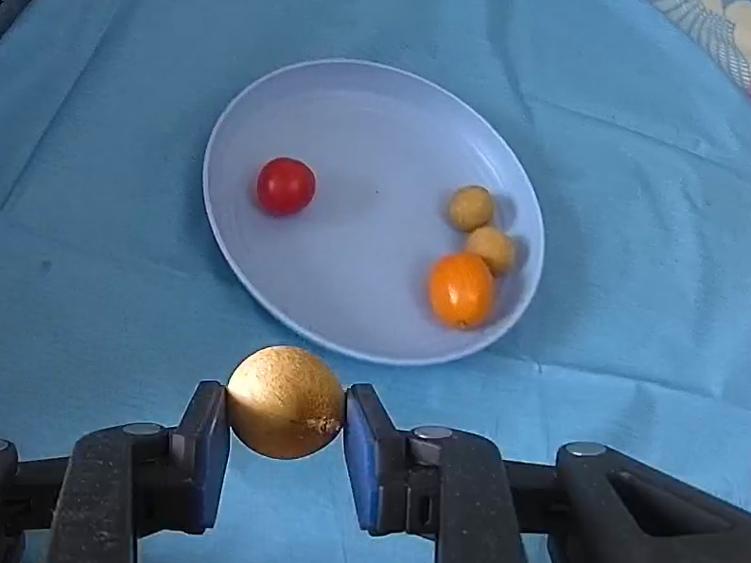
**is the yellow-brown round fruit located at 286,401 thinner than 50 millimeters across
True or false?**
true

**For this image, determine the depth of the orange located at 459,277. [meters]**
Roughly 0.344 meters from the viewpoint.

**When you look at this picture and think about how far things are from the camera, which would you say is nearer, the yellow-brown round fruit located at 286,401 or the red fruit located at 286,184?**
The yellow-brown round fruit is nearer.

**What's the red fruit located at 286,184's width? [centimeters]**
I'd say 3.0 centimeters.

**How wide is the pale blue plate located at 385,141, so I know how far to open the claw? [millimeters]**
190 millimeters or so.

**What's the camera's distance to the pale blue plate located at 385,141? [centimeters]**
It's 40.9 centimeters away.

